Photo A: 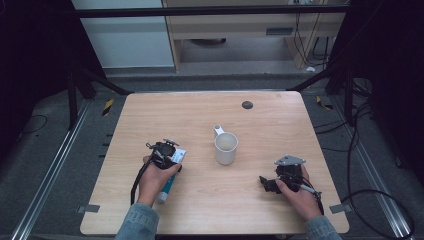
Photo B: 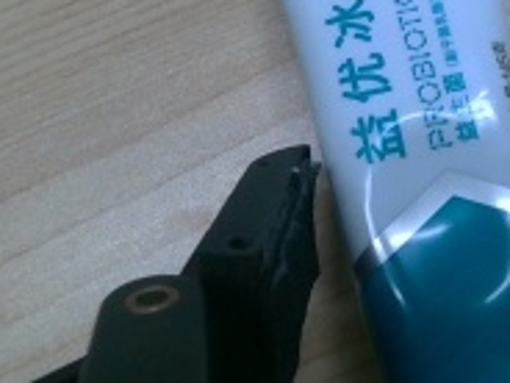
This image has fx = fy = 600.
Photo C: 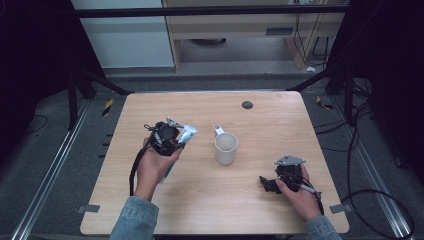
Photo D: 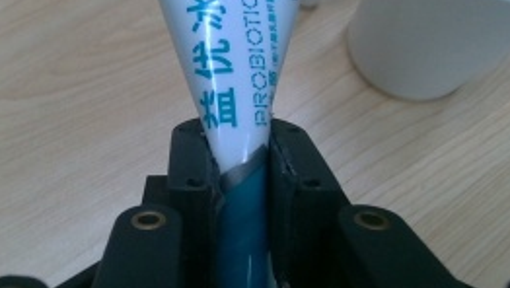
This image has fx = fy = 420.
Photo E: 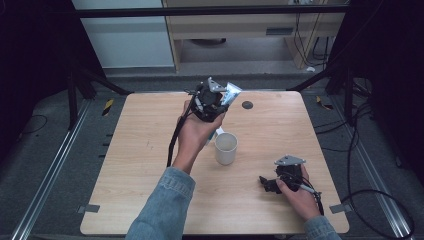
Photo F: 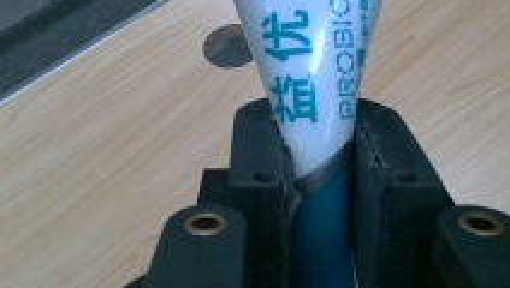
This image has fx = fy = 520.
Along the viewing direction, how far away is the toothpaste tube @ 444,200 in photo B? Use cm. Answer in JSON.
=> {"result_cm": 9.2}
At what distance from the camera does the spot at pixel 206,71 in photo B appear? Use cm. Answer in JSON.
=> {"result_cm": 12.2}
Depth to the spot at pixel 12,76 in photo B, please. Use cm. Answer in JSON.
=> {"result_cm": 13.2}
